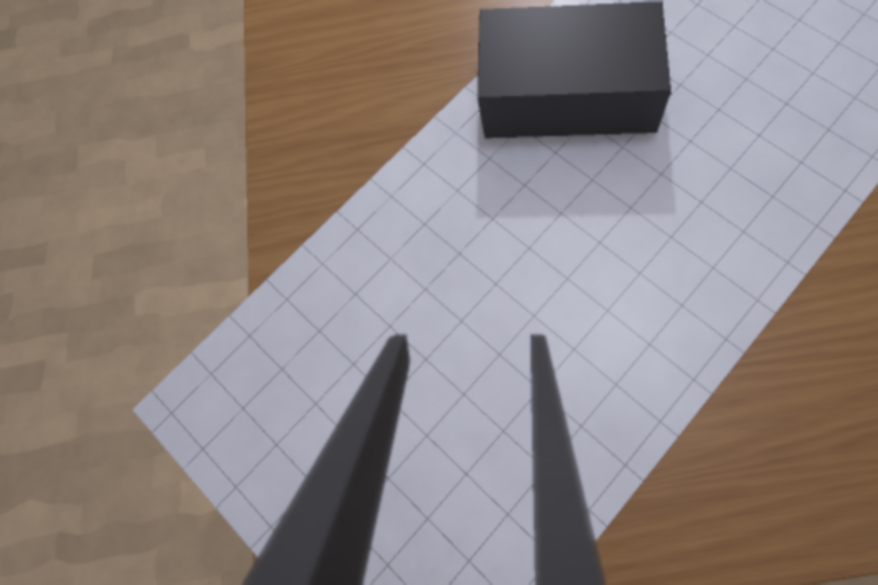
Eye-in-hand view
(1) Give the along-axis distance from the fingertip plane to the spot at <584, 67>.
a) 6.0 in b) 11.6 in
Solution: b)
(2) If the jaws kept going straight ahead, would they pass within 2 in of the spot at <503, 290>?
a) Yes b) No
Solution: b)
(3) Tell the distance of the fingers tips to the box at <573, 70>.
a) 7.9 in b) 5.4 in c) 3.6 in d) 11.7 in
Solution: d)
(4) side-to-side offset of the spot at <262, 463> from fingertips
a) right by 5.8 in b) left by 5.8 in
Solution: b)
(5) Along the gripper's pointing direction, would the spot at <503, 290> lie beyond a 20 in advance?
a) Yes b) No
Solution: b)
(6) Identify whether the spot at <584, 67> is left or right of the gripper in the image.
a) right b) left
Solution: a)
